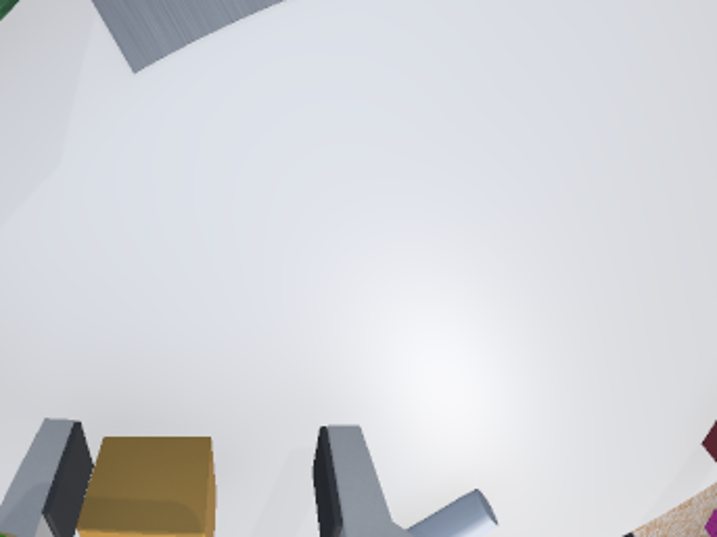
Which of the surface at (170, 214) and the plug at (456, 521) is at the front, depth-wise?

the surface at (170, 214)

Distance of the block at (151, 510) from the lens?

3.5 inches

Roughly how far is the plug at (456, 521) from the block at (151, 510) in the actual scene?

3.8 inches

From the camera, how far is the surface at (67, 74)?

2.9 inches

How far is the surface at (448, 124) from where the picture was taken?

3.8 inches

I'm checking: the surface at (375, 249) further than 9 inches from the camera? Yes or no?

no

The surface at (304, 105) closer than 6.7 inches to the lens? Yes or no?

yes

